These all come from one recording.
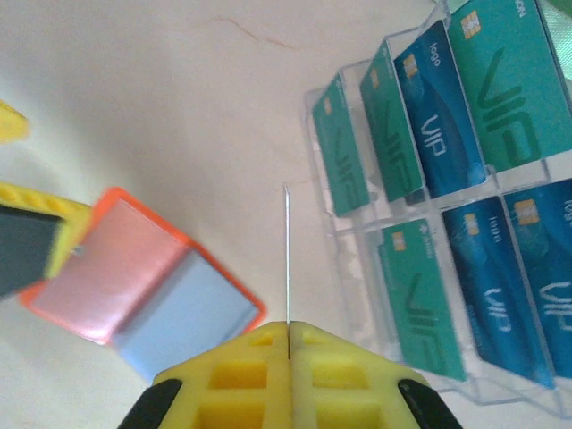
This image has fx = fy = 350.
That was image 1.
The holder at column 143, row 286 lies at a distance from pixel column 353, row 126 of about 18.4 centimetres.
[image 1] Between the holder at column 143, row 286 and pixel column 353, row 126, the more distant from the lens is the holder at column 143, row 286.
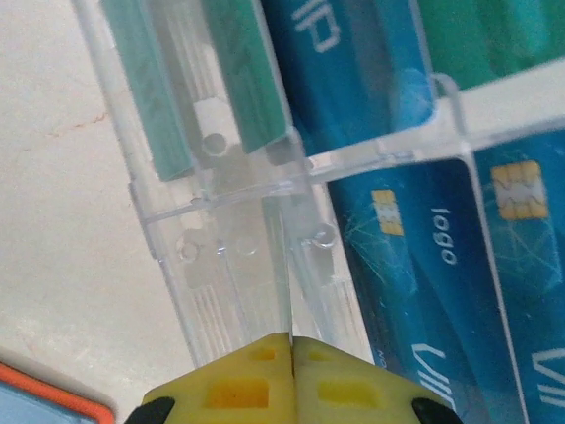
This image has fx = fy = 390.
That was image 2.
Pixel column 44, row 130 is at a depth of 14.8 centimetres.
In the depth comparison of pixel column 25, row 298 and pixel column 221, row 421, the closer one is pixel column 221, row 421.
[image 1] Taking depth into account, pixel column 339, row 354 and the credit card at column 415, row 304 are 14.3 centimetres apart.
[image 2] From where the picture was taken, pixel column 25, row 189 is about 14.9 centimetres away.
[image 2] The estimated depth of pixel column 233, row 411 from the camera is 6.0 centimetres.
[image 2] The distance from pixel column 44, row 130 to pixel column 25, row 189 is 2.4 centimetres.
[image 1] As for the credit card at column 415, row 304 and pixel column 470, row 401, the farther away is pixel column 470, row 401.
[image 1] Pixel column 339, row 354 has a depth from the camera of 7.3 centimetres.
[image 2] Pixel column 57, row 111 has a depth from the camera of 14.7 centimetres.
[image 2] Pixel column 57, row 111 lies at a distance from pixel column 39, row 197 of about 3.4 centimetres.
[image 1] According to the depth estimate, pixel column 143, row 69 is 29.3 centimetres from the camera.
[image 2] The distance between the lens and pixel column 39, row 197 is 15.0 centimetres.
